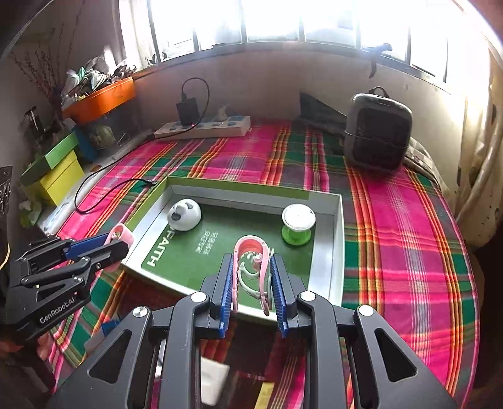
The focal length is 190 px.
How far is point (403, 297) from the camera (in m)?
0.14
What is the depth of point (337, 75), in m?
0.34
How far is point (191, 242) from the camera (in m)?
0.22
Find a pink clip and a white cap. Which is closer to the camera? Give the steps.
Pink clip: pixel (248, 243), depth ≈ 12.2 cm
White cap: pixel (299, 217), depth ≈ 19.1 cm
Depths: 12.2 < 19.1
Closer: pink clip
